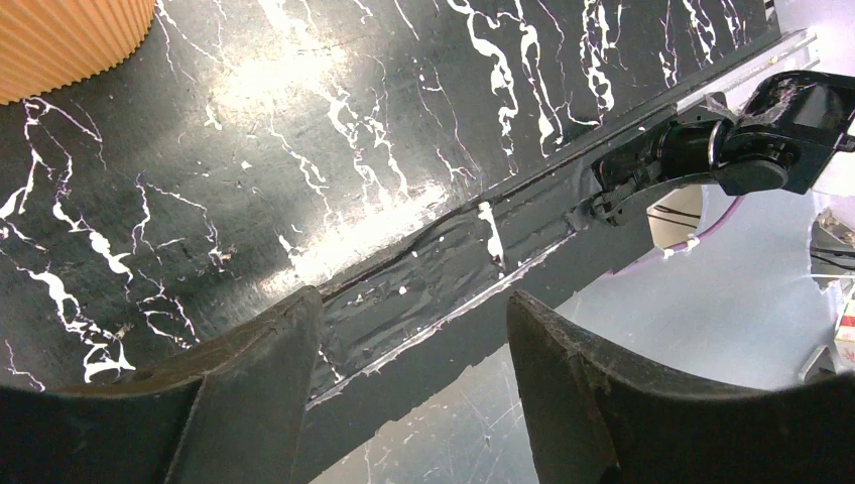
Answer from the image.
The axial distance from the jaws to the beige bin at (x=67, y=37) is 0.10 metres.
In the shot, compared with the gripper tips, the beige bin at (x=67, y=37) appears higher.
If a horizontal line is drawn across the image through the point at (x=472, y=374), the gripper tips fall above it.
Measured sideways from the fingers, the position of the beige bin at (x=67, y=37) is 0.15 metres to the left.
